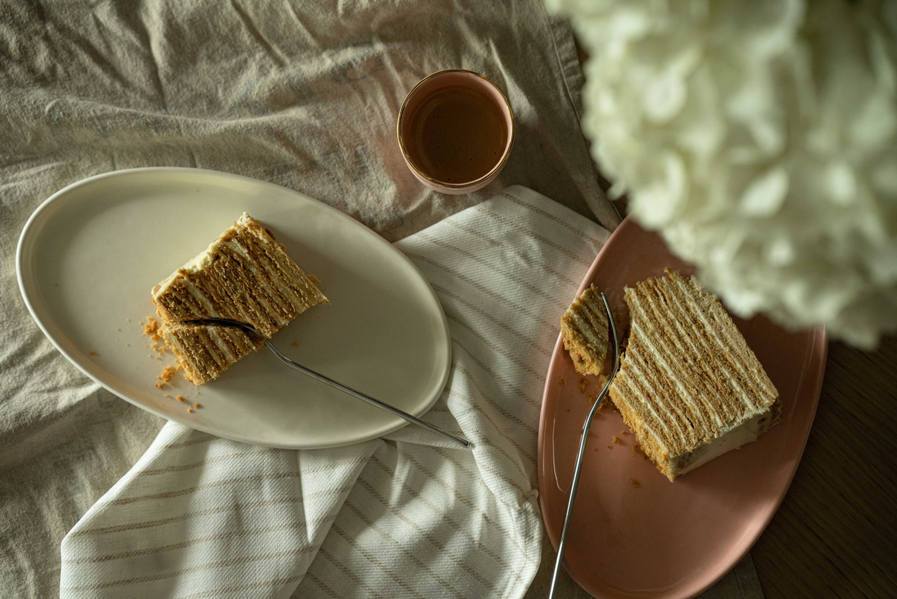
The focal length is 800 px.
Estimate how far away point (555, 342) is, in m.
0.456
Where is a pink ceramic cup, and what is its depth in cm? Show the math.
Location: (419, 102)
Endpoints: (436, 191), (467, 71)
Span in the image = sqrt((467 - 436)**2 + (191 - 71)**2) = 124 px
Real span ~ 6.8 cm
Distance = focal length * real span / span in the image = 800 * 6.8 / 124 = 43.9 cm
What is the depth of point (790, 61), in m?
0.222
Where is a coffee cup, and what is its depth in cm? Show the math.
Location: (455, 131)
Endpoints: (453, 193), (457, 69)
Span in the image = sqrt((457 - 453)**2 + (193 - 69)**2) = 124 px
Real span ~ 6.9 cm
Distance = focal length * real span / span in the image = 800 * 6.9 / 124 = 44.5 cm
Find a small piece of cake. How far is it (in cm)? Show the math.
Location: (689, 376)
Endpoints: (658, 278), (714, 457)
Span in the image = sqrt((714 - 658)**2 + (457 - 278)**2) = 188 px
Real span ~ 10.2 cm
Distance = focal length * real span / span in the image = 800 * 10.2 / 188 = 43.4 cm
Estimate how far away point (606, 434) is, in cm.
44.9
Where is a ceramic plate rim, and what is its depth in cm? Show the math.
Location: (216, 432)
Endpoints: (19, 238), (449, 371)
Span in the image = sqrt((449 - 19)**2 + (371 - 238)**2) = 450 px
Real span ~ 24.9 cm
Distance = focal length * real span / span in the image = 800 * 24.9 / 450 = 44.3 cm
